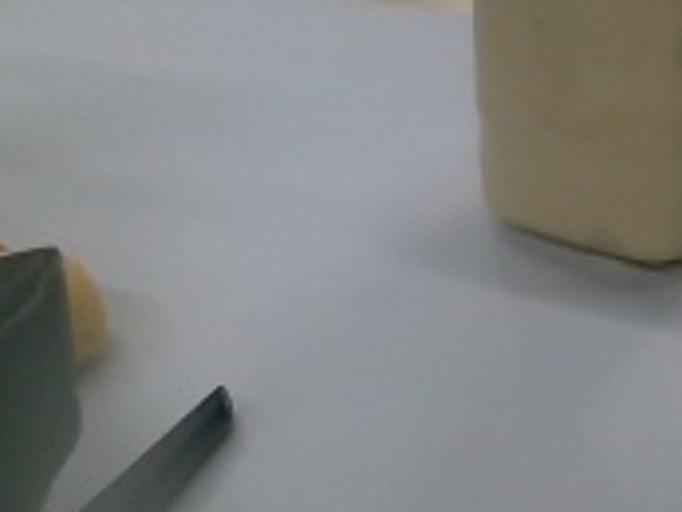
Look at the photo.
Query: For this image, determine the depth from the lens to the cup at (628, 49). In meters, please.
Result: 0.226 meters
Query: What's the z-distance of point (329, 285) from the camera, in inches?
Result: 11.1 inches
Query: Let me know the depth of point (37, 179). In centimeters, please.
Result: 37.0 centimeters
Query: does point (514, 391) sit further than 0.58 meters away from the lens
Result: nope
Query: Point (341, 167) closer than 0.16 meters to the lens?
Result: nope
